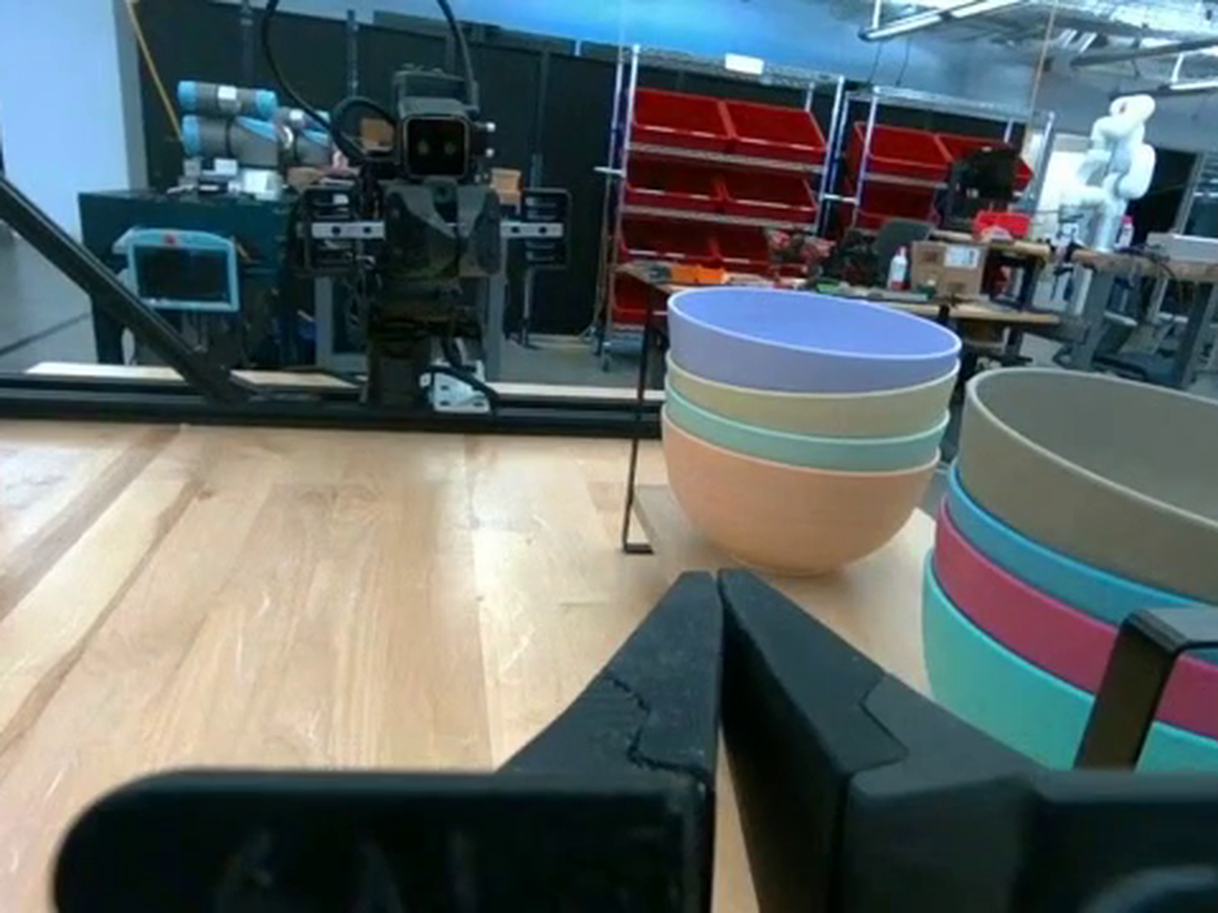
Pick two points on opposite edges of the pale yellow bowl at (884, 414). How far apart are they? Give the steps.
Physical size: about 12.4 cm
Edge pixels: (682, 396), (946, 403)
Size in pixels = sqrt((946 - 682)^2 + (403 - 396)^2) = 264 px
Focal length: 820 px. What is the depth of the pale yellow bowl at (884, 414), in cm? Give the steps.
Depth = focal length * physical size / size in pixels = 820 * 12.4 / 264 = 38.5 cm
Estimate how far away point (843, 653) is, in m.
0.078
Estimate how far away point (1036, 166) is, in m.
4.972
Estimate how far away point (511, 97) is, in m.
4.461
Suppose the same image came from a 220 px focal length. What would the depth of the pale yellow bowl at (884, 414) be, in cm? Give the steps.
Depth = focal length * physical size / size in pixels = 220 * 12.4 / 264 = 10.3 cm
